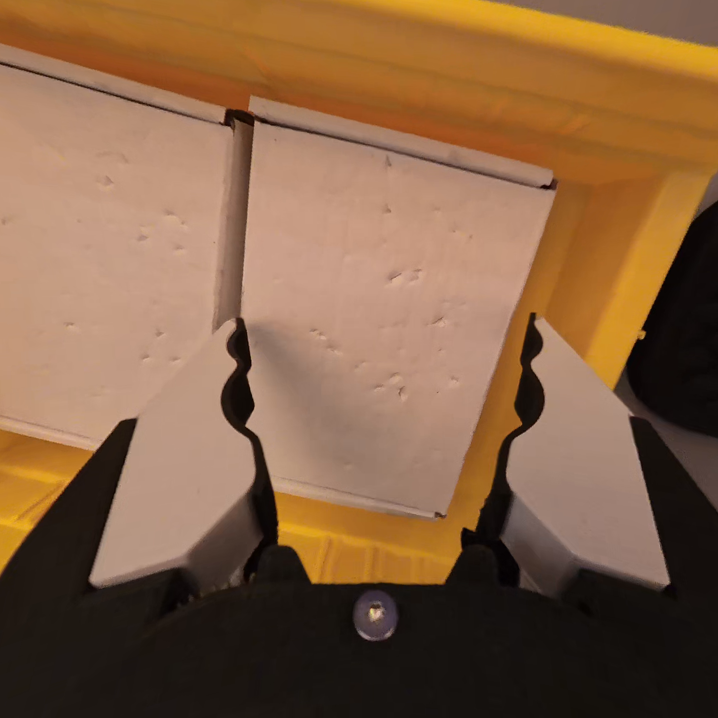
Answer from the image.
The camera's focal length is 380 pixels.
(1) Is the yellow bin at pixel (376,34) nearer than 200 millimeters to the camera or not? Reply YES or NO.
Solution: YES
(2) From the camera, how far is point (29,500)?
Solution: 199 millimeters
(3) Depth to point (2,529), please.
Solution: 187 millimeters
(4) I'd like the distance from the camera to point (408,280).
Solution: 140 millimeters
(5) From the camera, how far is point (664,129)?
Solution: 93 millimeters
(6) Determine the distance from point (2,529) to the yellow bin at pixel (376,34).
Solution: 242 millimeters
